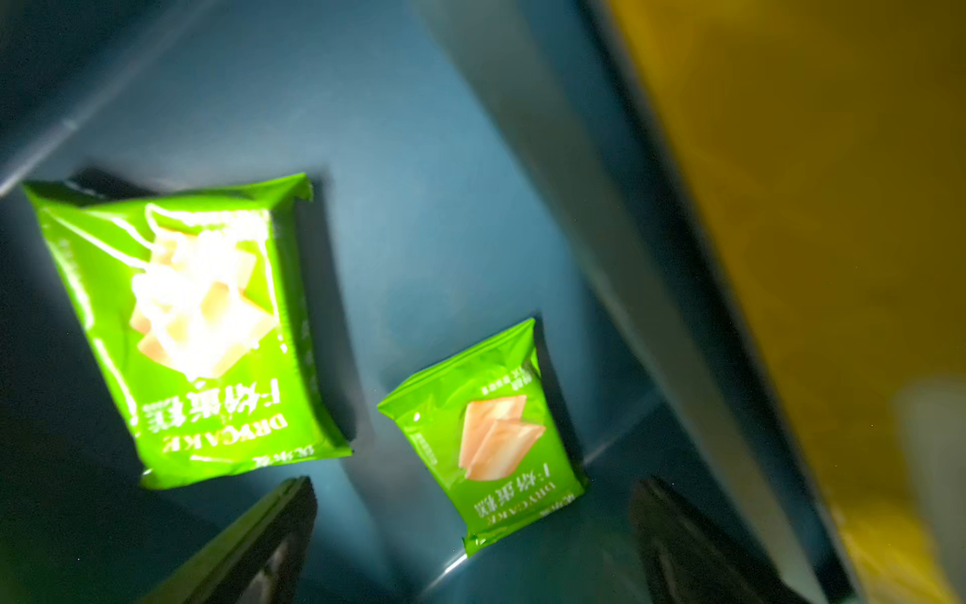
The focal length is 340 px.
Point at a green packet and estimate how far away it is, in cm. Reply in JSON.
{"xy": [179, 269], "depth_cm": 10.9}
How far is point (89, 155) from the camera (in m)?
0.120
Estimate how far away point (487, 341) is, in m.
0.148
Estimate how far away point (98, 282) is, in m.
0.107
